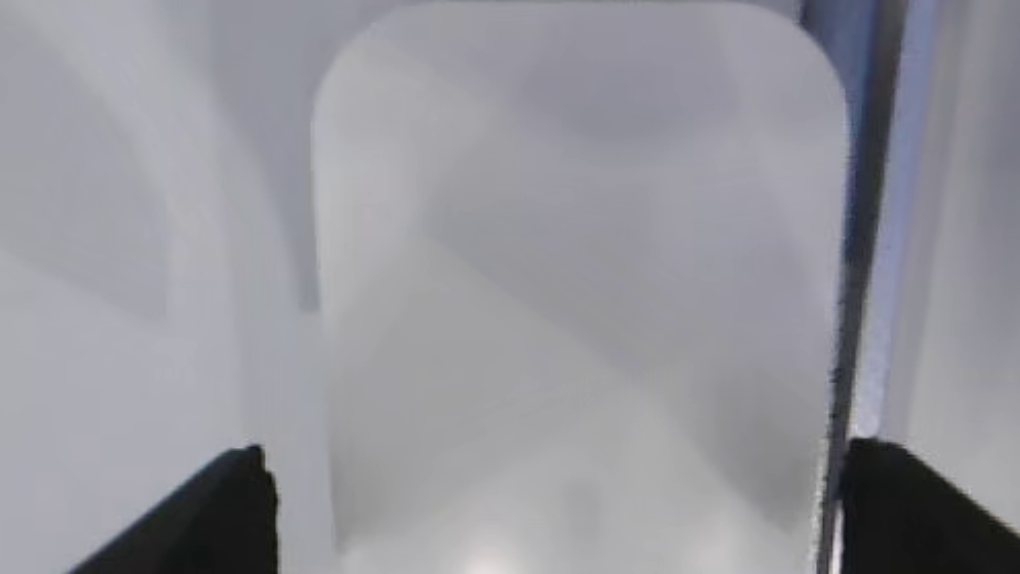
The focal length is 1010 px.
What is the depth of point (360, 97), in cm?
10.9
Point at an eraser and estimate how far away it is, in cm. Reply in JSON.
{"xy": [583, 212], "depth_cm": 11.3}
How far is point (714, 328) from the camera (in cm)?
11.8
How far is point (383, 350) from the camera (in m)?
0.116
